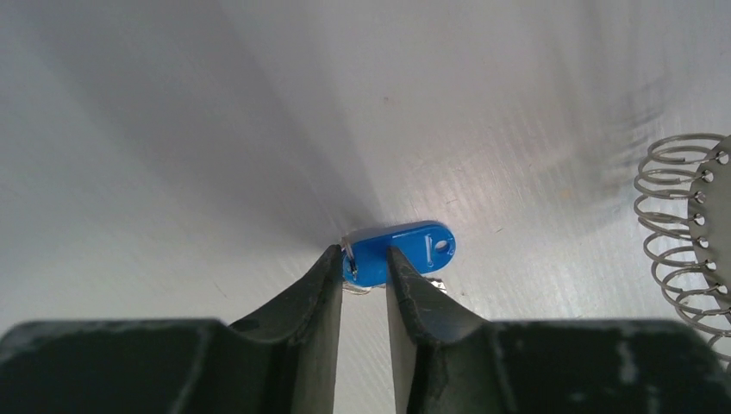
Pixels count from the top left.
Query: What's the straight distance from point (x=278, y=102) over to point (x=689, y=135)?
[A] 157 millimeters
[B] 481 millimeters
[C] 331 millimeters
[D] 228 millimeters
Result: A
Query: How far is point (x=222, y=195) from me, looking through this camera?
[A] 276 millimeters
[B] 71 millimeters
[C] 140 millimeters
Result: C
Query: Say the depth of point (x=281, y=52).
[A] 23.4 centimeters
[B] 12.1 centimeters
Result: B
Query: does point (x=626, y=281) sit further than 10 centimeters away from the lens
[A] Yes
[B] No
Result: A
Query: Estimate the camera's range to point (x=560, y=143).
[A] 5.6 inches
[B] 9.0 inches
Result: A
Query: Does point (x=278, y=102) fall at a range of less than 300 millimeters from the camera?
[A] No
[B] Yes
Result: B
